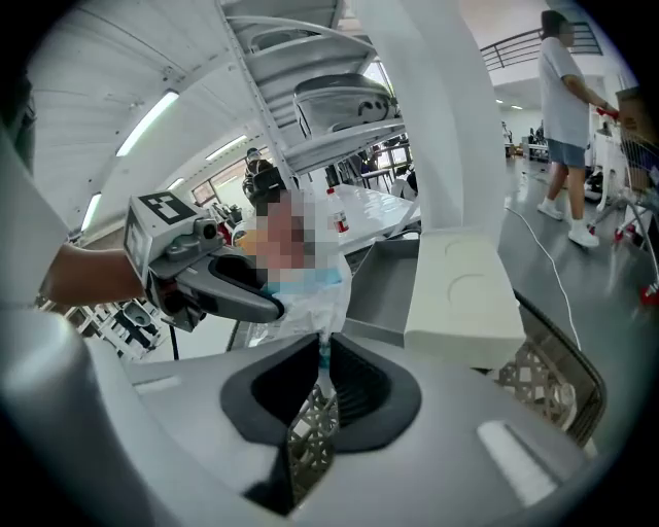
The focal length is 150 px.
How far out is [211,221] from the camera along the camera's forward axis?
0.158m

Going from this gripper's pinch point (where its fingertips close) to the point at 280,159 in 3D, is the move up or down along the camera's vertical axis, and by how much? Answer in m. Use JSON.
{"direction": "up", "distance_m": 0.389}

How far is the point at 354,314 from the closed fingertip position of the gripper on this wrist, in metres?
0.239

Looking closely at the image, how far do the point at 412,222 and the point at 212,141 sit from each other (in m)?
4.818

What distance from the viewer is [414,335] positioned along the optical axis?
0.563 ft

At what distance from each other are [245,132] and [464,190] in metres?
4.922

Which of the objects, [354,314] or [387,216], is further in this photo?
[387,216]

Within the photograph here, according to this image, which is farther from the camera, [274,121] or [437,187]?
[274,121]

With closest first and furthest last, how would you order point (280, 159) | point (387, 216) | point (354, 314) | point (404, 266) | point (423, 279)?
point (423, 279), point (354, 314), point (404, 266), point (280, 159), point (387, 216)

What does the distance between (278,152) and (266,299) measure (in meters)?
0.510

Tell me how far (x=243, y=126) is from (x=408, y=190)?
4273 mm

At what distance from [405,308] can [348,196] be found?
4.513ft

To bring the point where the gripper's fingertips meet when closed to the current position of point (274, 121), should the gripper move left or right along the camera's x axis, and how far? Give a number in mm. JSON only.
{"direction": "left", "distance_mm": 406}

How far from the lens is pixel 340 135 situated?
46.6 cm

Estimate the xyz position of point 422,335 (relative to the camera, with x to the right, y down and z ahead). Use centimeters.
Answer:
(11.9, 9.2, 16.4)

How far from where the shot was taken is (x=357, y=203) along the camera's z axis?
1129 millimetres

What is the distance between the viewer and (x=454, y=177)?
12.66 inches

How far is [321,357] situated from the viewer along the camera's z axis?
0.102 m

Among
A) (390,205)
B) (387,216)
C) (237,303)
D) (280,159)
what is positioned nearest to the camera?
(237,303)

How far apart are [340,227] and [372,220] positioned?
21.0cm

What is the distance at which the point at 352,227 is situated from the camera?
79.1cm

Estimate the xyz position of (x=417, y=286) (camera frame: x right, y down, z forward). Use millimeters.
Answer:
(146, 42, 228)

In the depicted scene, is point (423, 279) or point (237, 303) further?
point (423, 279)

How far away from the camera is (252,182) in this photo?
141.6 cm

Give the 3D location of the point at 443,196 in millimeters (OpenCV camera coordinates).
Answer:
(358, -199, 393)

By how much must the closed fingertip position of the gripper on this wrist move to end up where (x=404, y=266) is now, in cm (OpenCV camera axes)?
(20.7, -3.9, 27.1)

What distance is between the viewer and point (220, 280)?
131 mm
